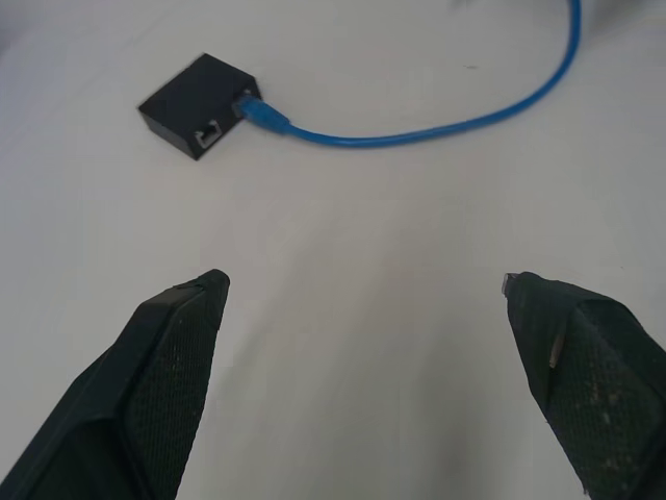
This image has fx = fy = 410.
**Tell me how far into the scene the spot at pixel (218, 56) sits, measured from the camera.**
~26.6 cm

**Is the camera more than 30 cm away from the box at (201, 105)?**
Nope

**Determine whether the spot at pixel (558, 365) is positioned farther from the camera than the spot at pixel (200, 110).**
Nope

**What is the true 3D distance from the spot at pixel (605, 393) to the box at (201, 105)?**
~22.1 cm

